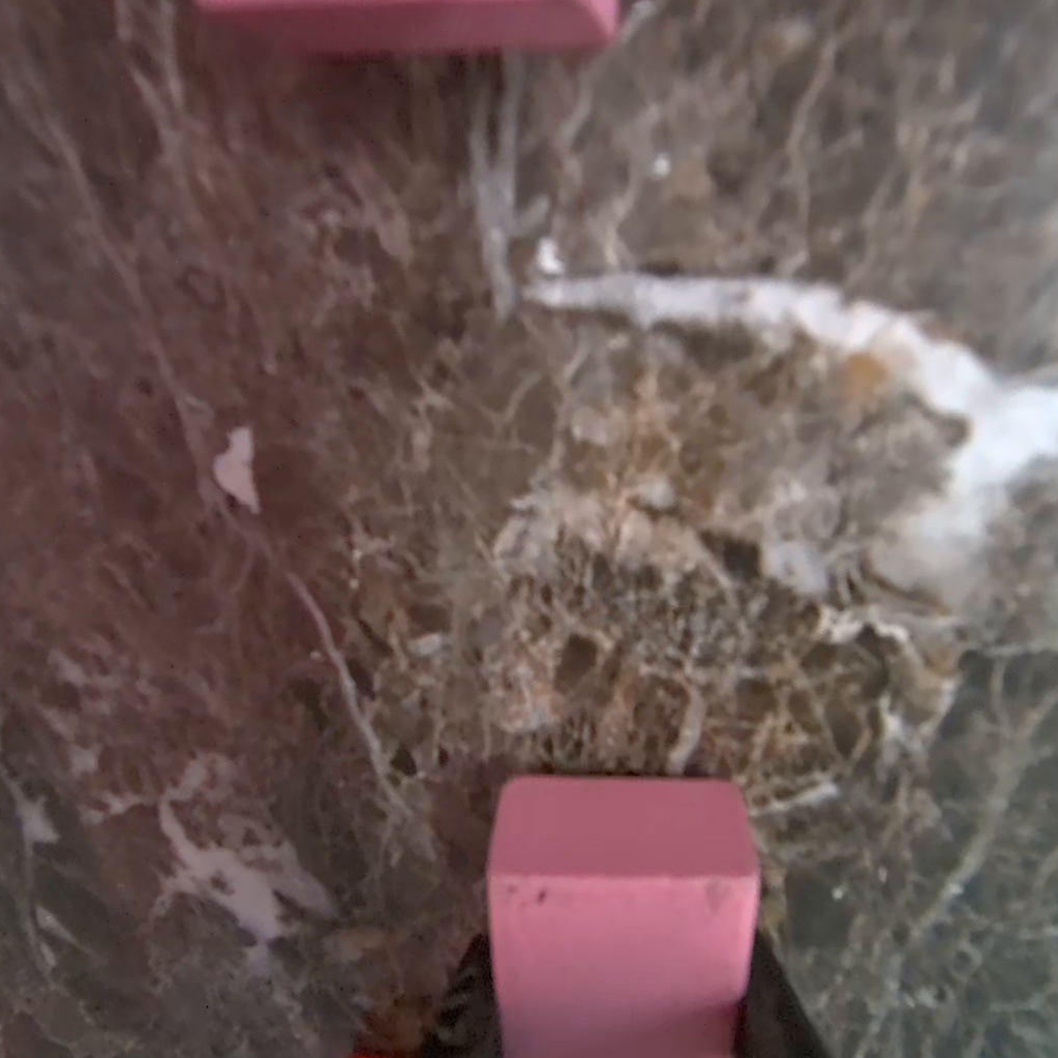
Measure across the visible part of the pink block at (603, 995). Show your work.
Actual size ≈ 2.7 cm
Opposite edges: (496, 995), (742, 995)
Size in pixels = 742 - 496 = 246 px
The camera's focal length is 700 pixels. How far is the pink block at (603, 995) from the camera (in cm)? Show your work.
Distance = focal length * actual size / size in pixels = 700 * 2.7 / 246 = 7.7 cm
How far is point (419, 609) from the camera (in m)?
0.08
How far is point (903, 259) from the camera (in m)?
0.06
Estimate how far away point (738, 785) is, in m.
0.08
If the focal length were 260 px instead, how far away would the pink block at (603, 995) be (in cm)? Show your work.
Distance = focal length * actual size / size in pixels = 260 * 2.7 / 246 = 2.9 cm
